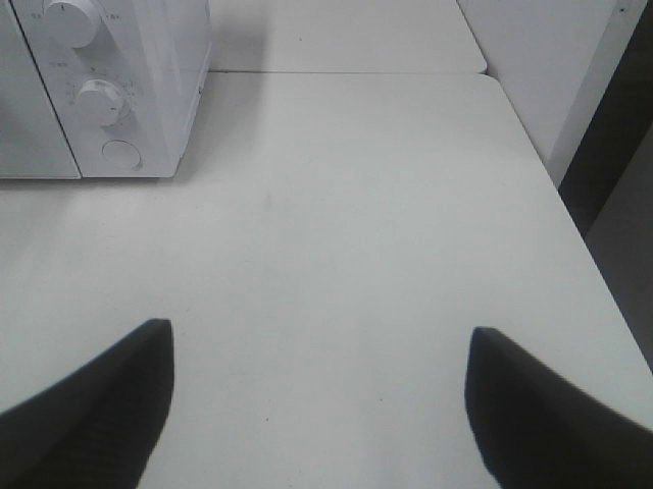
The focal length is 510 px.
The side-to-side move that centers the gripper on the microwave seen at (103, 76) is 185 millimeters to the left.
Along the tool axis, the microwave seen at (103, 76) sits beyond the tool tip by 357 millimeters.
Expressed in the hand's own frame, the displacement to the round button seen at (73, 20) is 186 millimeters to the left, 84 millimeters up and 322 millimeters forward.
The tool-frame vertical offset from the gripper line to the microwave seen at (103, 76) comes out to 41 millimeters up.
